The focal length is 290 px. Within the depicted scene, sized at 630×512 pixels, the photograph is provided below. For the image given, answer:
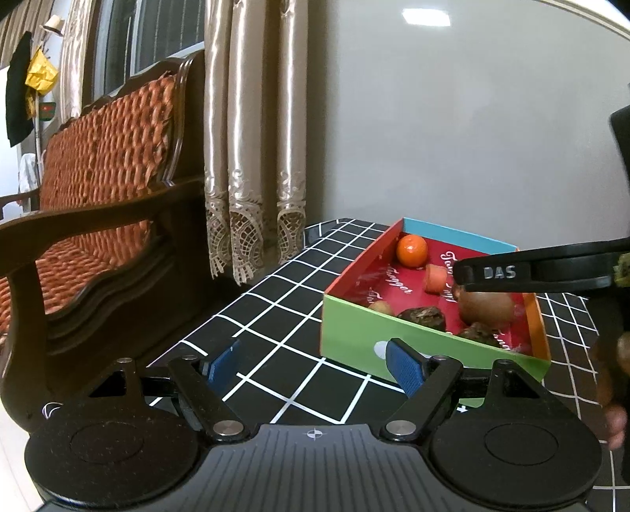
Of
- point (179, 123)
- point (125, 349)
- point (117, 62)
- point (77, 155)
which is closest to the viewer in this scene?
point (125, 349)

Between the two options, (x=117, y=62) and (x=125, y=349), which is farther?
(x=117, y=62)

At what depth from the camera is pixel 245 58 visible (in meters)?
0.416

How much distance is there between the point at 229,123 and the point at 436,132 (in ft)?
1.254

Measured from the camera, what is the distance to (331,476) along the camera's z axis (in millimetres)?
46

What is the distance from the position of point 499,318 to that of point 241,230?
18.06 inches

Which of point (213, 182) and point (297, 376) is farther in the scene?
point (213, 182)

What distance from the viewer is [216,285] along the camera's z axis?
65.9 cm

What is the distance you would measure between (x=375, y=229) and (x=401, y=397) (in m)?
0.365

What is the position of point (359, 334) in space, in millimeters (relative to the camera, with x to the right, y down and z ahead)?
(31, 44, 199)

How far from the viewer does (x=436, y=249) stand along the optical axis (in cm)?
37.5

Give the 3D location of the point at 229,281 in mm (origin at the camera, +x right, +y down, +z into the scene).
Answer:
(-188, 21, 631)

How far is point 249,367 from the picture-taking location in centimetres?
21.6

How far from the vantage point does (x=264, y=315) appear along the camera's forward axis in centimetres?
27.7

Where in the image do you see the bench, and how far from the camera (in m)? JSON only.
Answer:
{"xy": [108, 141], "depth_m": 0.692}

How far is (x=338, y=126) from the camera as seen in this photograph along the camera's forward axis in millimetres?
555

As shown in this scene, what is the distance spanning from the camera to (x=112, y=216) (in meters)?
0.422

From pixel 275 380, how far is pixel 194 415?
0.149m
